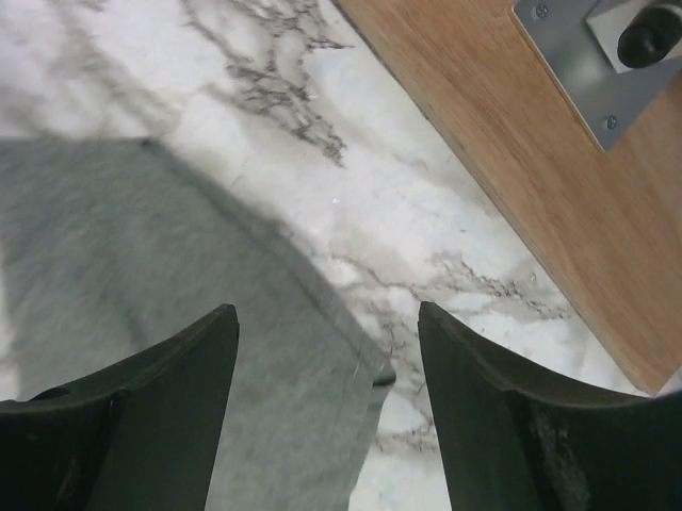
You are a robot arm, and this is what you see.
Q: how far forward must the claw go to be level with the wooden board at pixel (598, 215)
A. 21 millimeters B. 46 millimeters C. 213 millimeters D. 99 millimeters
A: D
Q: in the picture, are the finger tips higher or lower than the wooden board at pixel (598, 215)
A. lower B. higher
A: A
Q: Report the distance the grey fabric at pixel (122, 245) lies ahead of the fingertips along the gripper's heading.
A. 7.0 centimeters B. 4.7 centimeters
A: B
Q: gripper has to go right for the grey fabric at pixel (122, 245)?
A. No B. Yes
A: A
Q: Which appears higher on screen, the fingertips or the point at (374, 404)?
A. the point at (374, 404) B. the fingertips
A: B
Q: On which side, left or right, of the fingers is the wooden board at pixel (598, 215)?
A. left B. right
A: B
